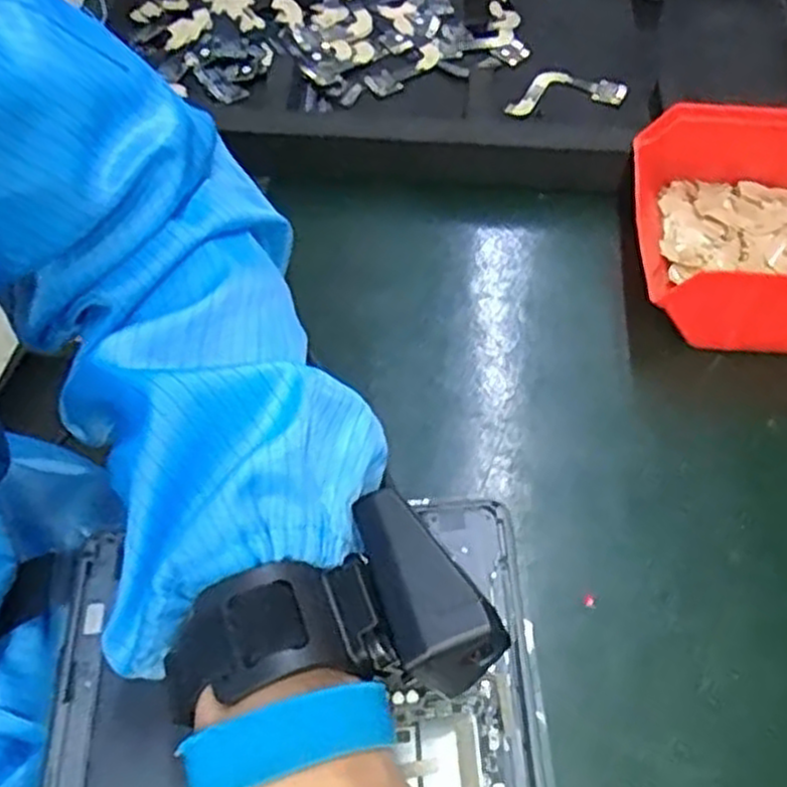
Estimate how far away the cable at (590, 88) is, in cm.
49.7
